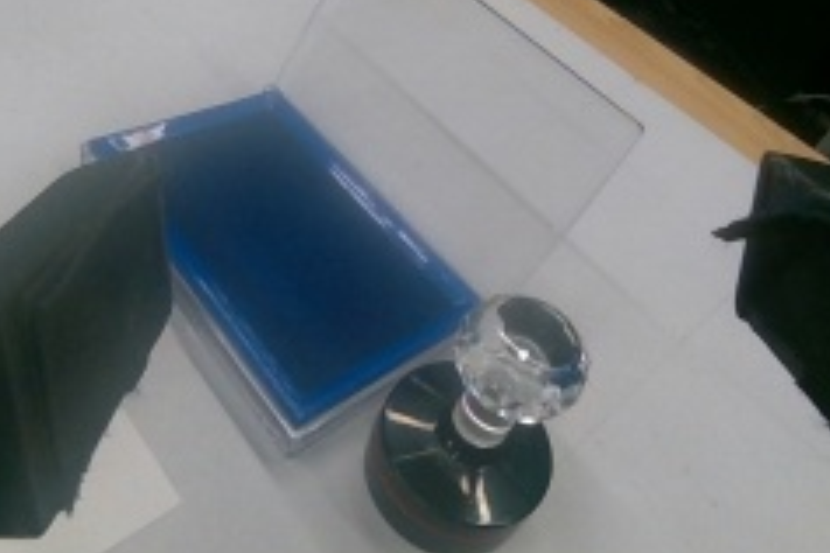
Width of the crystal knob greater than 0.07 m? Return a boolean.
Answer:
false
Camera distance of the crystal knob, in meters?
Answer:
0.185
